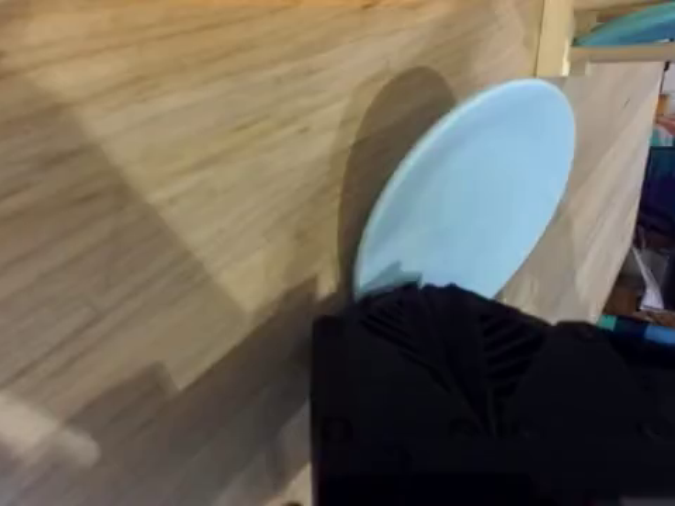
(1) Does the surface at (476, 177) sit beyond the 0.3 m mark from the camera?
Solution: Nope
